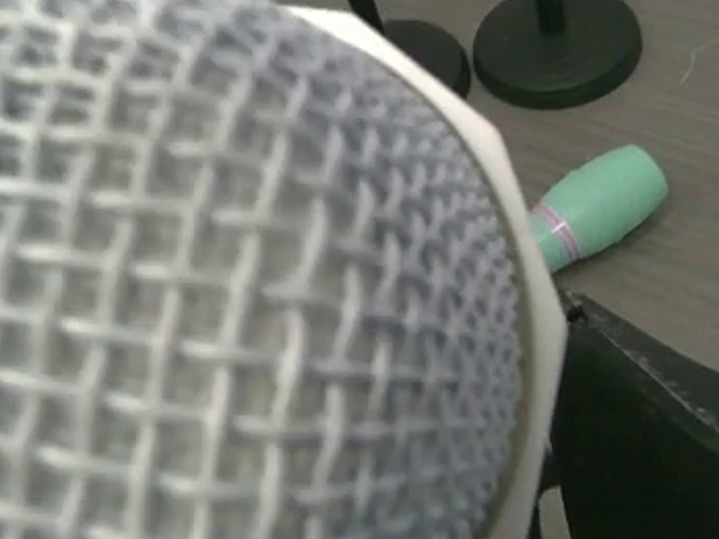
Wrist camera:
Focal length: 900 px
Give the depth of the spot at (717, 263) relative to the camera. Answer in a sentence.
The photo places the spot at (717, 263) at a depth of 47.6 centimeters.
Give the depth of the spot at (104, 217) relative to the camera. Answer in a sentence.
The photo places the spot at (104, 217) at a depth of 5.6 centimeters.
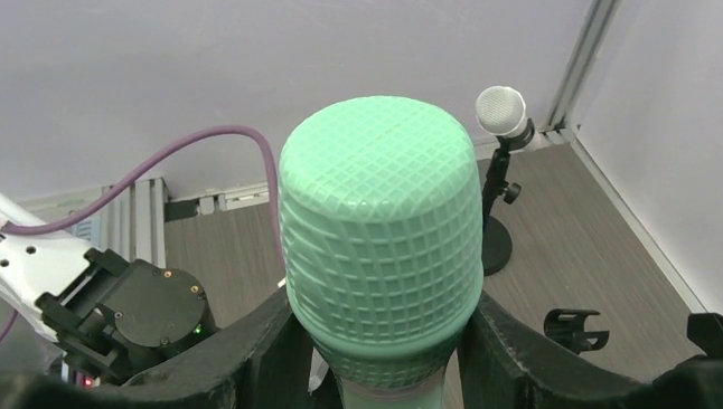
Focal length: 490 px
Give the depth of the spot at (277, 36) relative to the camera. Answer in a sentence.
The photo places the spot at (277, 36) at a depth of 66.6 centimeters.
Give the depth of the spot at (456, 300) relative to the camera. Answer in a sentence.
The photo places the spot at (456, 300) at a depth of 10.1 centimeters.
